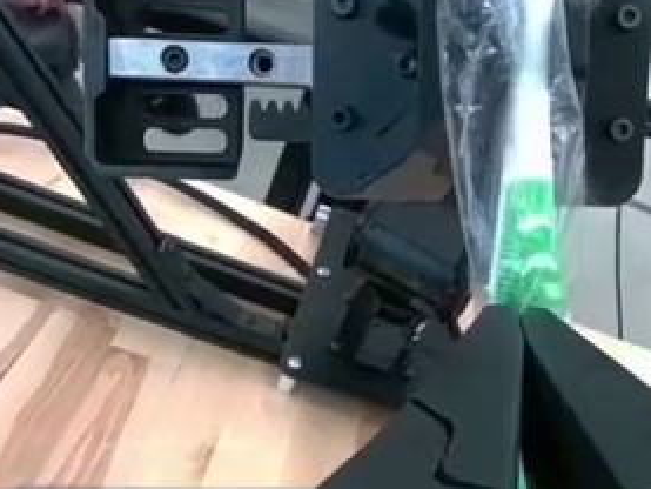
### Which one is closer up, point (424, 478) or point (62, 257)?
point (424, 478)

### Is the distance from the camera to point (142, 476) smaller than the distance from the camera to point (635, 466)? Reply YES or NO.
NO.

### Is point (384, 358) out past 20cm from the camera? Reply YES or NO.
YES.

